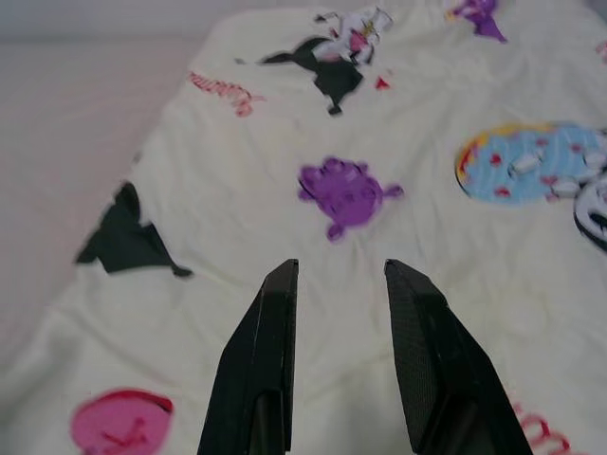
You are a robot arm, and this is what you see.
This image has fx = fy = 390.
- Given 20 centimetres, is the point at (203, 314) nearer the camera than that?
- no
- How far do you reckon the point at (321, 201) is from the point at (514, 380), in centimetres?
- roughly 23.5 centimetres
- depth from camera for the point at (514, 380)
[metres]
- It's 0.275 metres away.
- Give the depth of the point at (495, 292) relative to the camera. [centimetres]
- Around 32.1 centimetres.
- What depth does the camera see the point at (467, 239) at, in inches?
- That's 14.2 inches.
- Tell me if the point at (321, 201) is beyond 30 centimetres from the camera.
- yes
